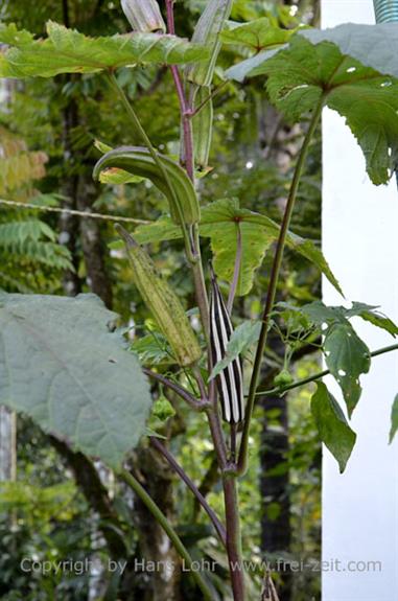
Query: How wide should I open the fingers to get around the leaf with hole near <347, 361>? Give it in cm.
Result: 4.0
Query: How wide should I open the fingers to get around the striped okra pod near <218, 353>? Give it in cm.
Result: 2.3
Query: Which is larger in absolute terms, the striped okra pod near <218, 353> or the green stem near <273, 285>?
Result: green stem
Query: Measure the large green leaf near <227, 240> to the leaf with hole near <347, 361>, straight line. Give it in cm.
Result: 28.4
Query: Let me know the length of the leaf with hole near <347, 361>. Give it in cm.
Result: 8.2
